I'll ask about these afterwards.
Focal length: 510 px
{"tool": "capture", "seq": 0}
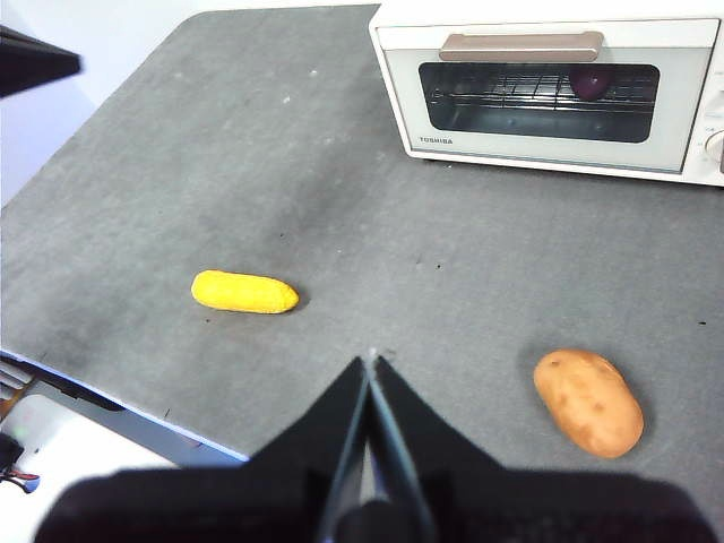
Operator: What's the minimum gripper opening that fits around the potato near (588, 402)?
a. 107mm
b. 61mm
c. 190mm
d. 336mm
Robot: b
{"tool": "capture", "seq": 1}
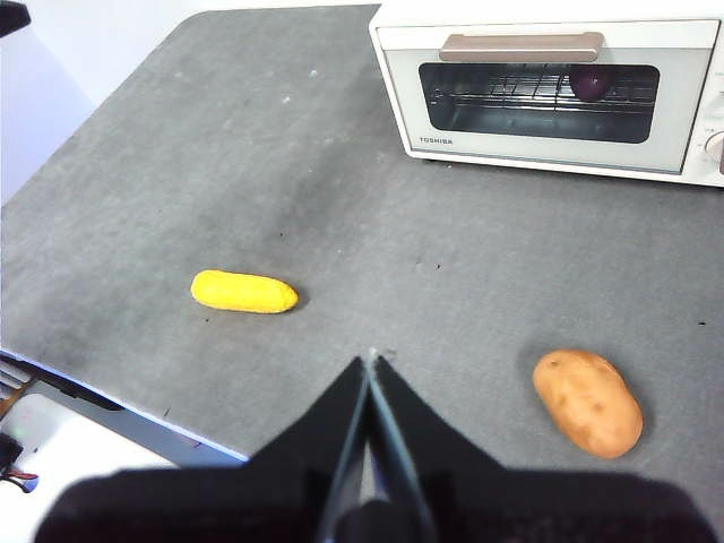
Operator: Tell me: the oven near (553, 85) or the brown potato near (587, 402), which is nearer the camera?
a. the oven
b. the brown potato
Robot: b
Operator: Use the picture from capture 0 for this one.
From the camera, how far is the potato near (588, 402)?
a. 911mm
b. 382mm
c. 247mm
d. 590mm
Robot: b
